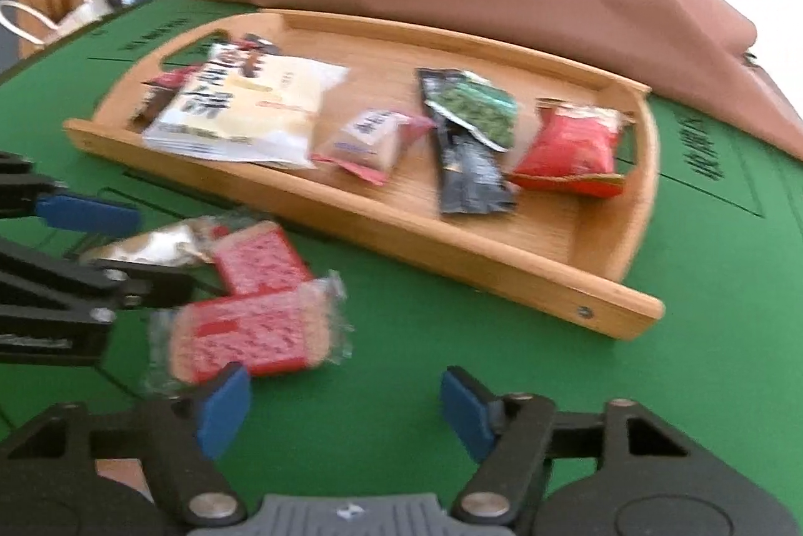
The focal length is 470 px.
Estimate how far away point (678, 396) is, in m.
0.157
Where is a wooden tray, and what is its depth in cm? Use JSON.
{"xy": [573, 231], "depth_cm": 21.2}
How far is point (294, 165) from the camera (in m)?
0.231
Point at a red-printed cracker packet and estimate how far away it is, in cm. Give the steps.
Location: (282, 330)
Opposite edges: (169, 352), (341, 317)
Span in the image = √((341 − 169)² + (352 − 317)²) = 176 px
Physical span ≈ 7.2 cm
Distance = focal length × physical span / span in the image = 470 × 7.2 / 176 = 19.2 cm
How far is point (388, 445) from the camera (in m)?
0.156
